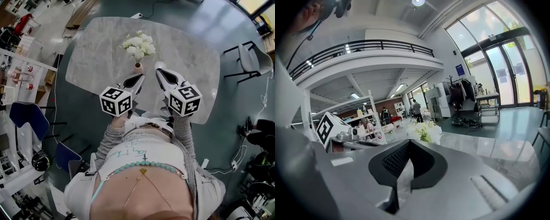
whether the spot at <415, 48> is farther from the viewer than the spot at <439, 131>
Yes
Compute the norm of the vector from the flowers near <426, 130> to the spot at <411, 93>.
Just about 4.73 m.
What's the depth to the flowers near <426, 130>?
Roughly 0.22 m.
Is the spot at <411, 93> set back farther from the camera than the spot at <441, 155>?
Yes
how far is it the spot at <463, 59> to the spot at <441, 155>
~3.50 m
